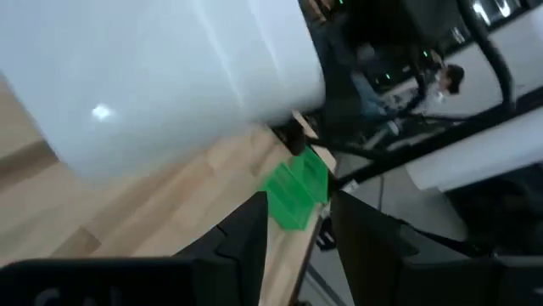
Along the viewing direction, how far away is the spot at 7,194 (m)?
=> 0.346 metres
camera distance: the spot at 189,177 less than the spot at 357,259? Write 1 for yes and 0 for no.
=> 0
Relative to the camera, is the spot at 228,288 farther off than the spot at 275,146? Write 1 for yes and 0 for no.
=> 0
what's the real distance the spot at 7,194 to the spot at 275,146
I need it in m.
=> 0.597 metres
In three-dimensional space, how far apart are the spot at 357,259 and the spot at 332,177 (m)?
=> 0.871 metres
